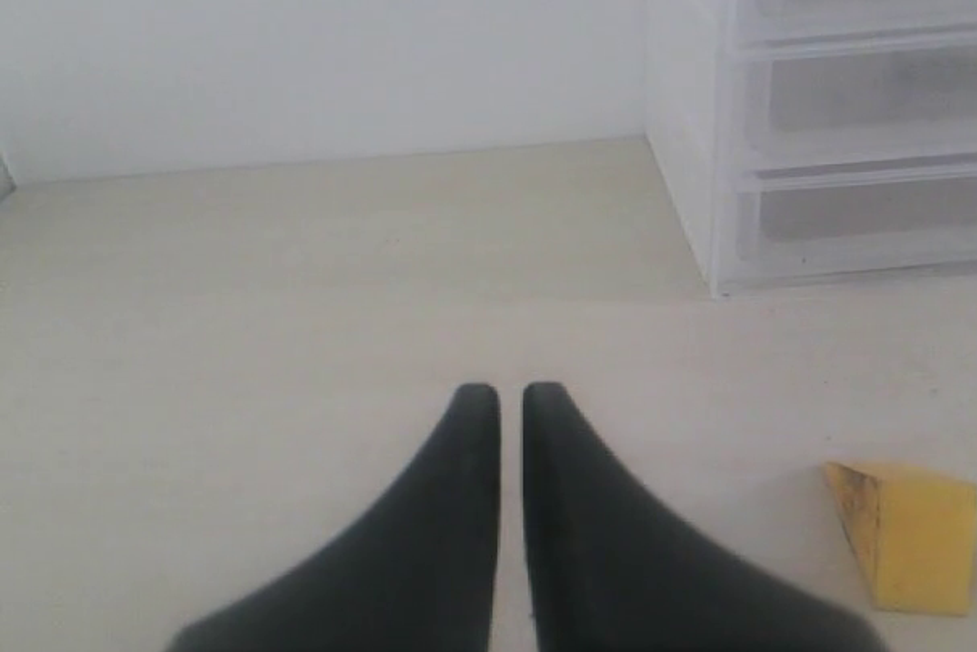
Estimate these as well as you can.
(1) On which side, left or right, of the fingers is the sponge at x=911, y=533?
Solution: Right.
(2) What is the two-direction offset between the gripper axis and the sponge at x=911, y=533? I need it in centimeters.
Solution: 14.0cm right, 11.9cm down.
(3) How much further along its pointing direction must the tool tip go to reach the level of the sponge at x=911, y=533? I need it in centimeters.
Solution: 13.0cm.
